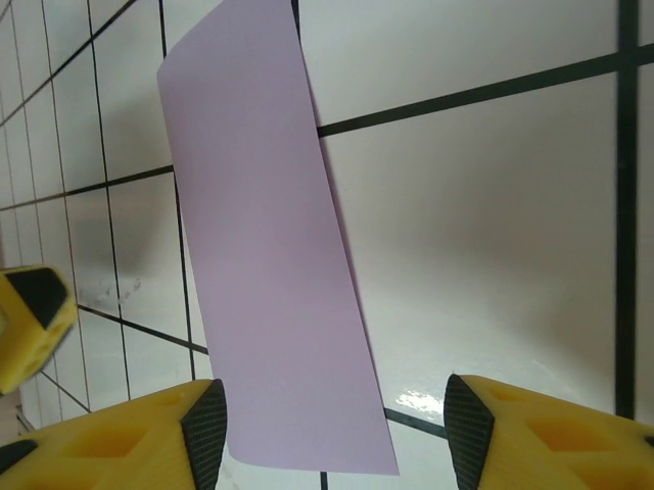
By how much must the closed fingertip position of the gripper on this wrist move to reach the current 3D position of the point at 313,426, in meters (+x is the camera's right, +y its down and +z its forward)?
(-0.008, 0.039, 0.074)

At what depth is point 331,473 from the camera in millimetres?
163

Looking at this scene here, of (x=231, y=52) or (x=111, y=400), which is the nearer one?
(x=231, y=52)

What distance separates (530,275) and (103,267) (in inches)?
11.94

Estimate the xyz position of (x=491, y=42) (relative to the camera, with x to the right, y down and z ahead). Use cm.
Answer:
(4.3, -5.4, 10.5)

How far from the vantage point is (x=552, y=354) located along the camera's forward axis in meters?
0.10

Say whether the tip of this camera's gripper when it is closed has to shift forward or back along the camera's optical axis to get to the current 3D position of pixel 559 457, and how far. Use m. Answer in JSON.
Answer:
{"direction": "back", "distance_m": 0.035}

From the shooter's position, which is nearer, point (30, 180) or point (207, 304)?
point (207, 304)

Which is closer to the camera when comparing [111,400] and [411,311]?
[411,311]

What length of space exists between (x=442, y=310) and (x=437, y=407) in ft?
0.11

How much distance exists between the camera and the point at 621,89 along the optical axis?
88 millimetres

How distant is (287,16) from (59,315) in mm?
158

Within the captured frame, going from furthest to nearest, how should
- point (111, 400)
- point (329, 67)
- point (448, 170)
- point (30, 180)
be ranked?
point (30, 180)
point (111, 400)
point (329, 67)
point (448, 170)

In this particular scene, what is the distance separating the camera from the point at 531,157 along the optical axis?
0.333 feet

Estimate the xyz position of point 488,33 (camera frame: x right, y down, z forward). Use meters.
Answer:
(0.043, -0.057, 0.105)

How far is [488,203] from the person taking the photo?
0.11 meters

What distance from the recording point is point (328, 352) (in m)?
0.16

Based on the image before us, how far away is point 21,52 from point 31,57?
0.108 feet

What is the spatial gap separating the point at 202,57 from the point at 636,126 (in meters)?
0.18

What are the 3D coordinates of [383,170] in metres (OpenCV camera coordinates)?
(0.019, -0.025, 0.131)

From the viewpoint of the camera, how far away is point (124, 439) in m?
0.07

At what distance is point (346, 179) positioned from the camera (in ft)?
0.46

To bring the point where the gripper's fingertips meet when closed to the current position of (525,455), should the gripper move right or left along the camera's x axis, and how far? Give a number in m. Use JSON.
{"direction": "right", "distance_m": 0.027}

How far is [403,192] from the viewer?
0.418 ft

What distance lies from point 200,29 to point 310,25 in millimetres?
74

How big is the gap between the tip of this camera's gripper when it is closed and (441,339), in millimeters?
46

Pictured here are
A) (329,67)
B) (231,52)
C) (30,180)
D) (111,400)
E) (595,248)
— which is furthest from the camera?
(30,180)
